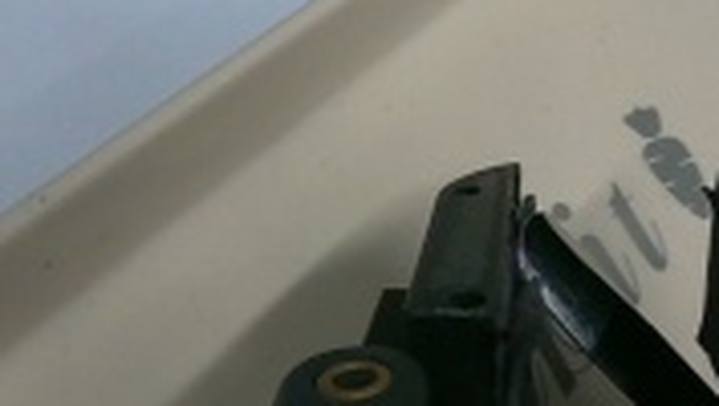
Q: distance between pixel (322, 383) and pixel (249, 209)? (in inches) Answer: 1.9 inches
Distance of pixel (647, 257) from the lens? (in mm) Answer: 120 millimetres
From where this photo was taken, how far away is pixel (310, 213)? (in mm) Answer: 116 millimetres
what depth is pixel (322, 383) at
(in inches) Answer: 2.8 inches
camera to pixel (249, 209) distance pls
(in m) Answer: 0.115 metres
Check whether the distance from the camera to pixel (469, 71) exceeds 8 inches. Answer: no
